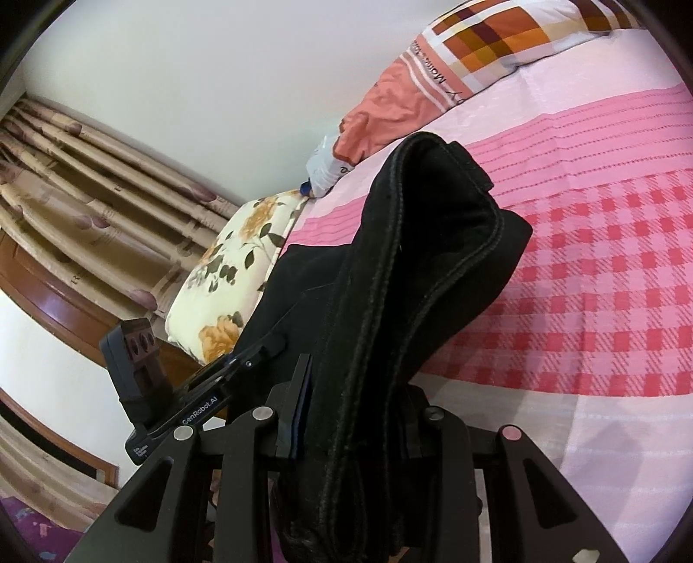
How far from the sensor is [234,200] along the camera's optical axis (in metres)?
1.13

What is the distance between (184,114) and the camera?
675 millimetres

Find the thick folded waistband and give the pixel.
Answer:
(425,242)

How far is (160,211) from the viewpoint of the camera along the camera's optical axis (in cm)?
89.0

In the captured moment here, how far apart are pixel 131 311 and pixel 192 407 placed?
1.05 metres

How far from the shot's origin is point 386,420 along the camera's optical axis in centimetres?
7.7

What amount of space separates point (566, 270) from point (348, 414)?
0.17 metres

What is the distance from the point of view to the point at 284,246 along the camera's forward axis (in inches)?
28.22

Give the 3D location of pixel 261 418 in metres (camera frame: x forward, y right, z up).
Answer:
(0.077, -0.027, -0.041)

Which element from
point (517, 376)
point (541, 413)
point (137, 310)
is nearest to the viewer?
point (541, 413)

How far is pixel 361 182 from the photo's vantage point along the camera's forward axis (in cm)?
49.7

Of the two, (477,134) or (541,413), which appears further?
(477,134)

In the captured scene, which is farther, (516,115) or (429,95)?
(429,95)

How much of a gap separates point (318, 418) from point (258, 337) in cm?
18.0

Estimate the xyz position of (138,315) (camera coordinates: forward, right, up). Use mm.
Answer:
(863, -857, -94)

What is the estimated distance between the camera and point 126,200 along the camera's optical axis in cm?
80.1

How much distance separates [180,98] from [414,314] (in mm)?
1040

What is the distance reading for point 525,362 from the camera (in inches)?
5.29
